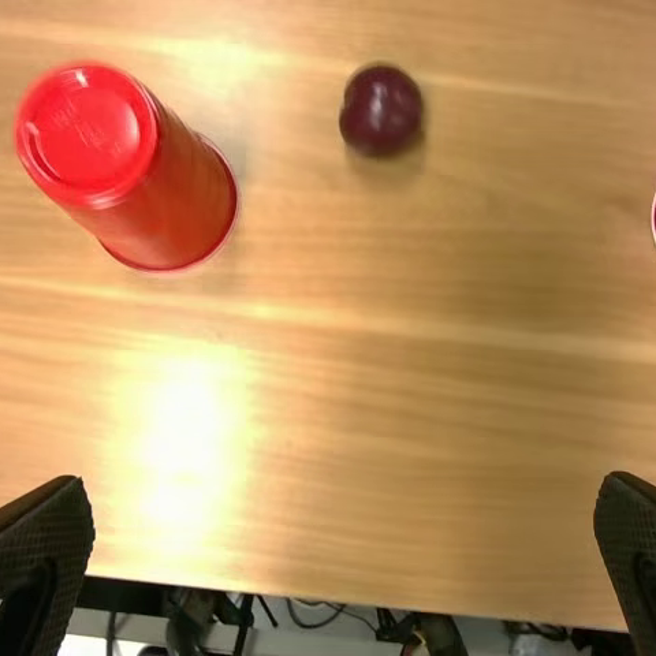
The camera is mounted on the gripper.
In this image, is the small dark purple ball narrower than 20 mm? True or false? False.
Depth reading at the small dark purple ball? Depth: 303 mm.
